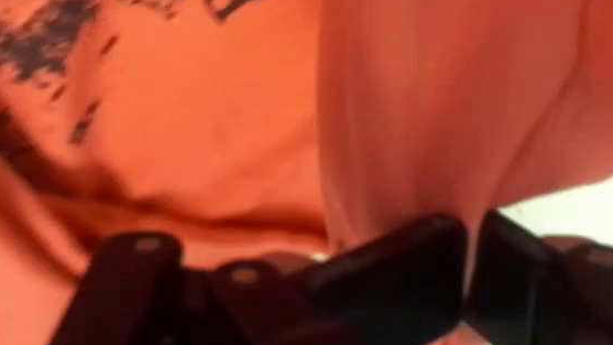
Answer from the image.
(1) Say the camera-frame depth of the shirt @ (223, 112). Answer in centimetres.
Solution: 26.3cm.
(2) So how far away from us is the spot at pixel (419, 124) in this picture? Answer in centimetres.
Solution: 16.5cm.
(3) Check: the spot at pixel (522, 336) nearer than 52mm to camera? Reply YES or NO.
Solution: NO.
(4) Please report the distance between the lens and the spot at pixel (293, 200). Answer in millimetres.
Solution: 281mm.
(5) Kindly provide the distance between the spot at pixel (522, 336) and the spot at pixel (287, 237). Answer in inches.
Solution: 6.8in.
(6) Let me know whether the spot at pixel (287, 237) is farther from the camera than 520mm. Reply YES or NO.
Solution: NO.
